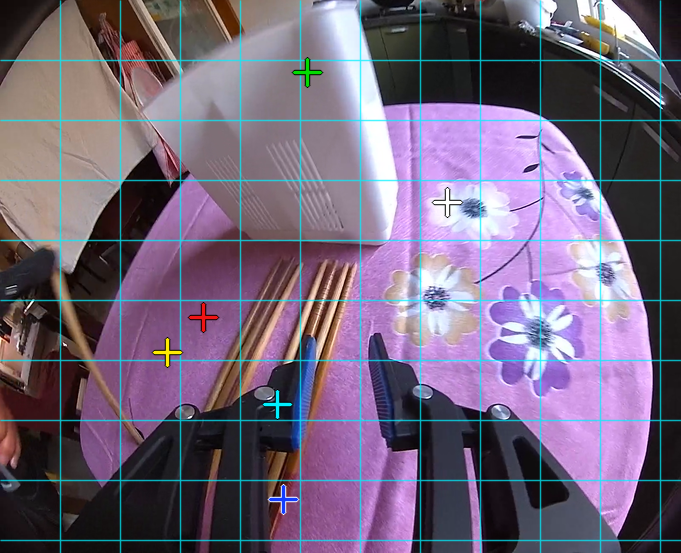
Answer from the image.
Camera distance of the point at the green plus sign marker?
82 millimetres
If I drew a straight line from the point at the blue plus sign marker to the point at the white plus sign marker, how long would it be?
243 millimetres
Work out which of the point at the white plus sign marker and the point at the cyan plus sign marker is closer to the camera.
the point at the cyan plus sign marker
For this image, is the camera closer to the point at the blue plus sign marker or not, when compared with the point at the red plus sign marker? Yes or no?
yes
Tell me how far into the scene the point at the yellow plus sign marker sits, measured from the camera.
201 millimetres
